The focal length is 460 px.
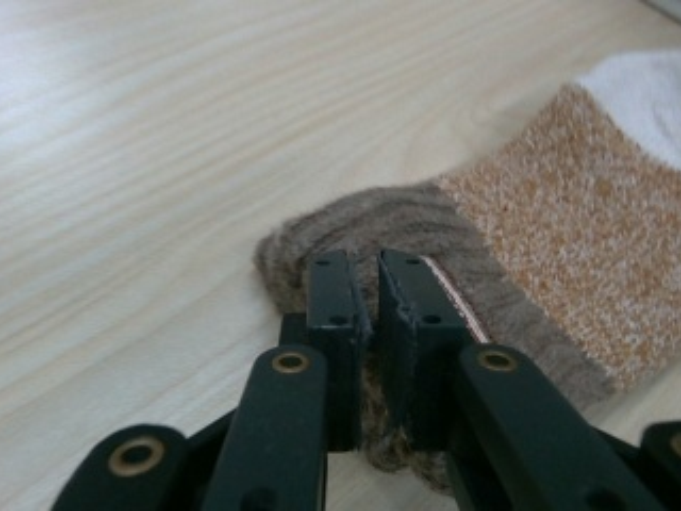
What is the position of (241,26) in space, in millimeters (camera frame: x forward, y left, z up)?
(227, 49, 113)

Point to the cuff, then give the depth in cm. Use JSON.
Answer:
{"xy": [388, 228], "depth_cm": 14.0}

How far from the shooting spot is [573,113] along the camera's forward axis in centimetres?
17.3

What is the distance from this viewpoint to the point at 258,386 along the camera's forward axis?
0.210 ft

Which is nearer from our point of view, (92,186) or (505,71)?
(92,186)

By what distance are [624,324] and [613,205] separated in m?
0.05

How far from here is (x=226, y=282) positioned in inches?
6.16

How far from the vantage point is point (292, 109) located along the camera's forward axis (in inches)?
7.97

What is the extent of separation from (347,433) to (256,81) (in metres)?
0.17

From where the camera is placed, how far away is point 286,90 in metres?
0.21

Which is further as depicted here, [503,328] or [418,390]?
[503,328]

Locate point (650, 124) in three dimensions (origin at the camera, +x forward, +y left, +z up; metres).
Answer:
(0.173, -0.115, 0.049)

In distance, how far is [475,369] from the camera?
0.221ft

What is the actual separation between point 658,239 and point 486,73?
0.411 feet

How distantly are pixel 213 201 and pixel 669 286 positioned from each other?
5.97 inches

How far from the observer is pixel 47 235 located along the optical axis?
0.15 metres

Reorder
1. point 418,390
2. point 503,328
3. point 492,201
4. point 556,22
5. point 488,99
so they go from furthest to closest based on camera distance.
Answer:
point 556,22
point 488,99
point 492,201
point 503,328
point 418,390

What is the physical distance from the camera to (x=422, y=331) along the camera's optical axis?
0.07 metres
